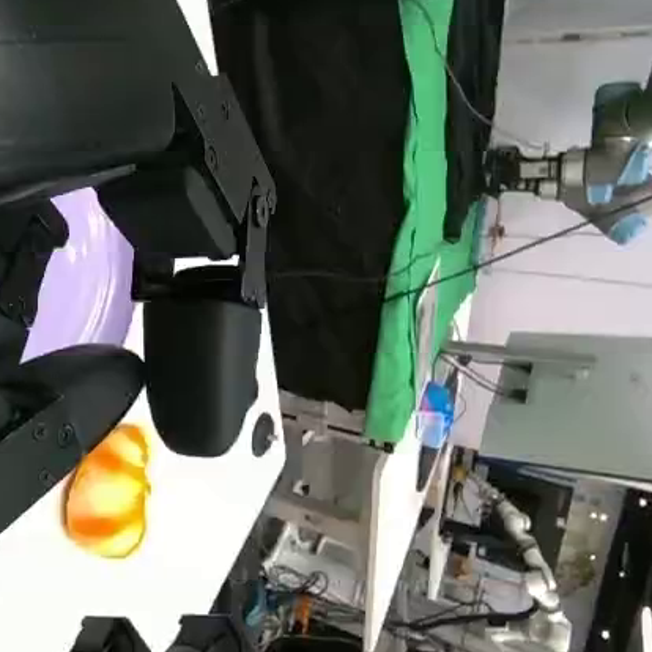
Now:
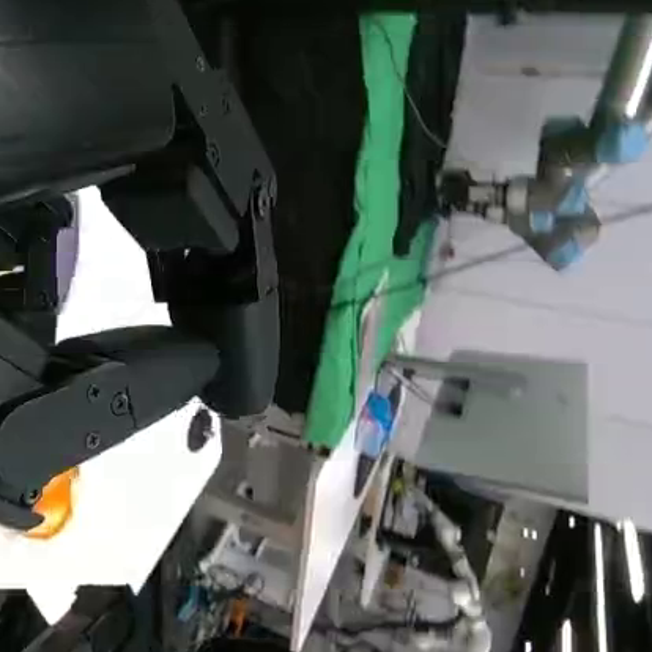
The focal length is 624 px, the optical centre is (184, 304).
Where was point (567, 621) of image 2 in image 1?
[647, 609]
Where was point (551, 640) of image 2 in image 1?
[630, 629]
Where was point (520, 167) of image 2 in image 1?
[573, 139]
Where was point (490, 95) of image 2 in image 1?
[532, 66]
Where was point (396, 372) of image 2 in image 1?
[452, 360]
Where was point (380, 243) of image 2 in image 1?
[430, 229]
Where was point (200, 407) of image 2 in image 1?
[261, 410]
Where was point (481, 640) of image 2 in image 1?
[559, 632]
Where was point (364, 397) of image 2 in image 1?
[423, 388]
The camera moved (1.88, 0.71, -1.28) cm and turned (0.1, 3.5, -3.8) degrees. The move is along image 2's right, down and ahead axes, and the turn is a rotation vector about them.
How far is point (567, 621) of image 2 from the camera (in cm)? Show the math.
Same point in image 1: (647, 609)
Lens distortion: too large to triangulate
Depth by eye ≈ 409.3 cm
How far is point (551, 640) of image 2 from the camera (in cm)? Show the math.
Same point in image 1: (630, 629)
Lens distortion: too large to triangulate
Depth by eye ≈ 420.3 cm
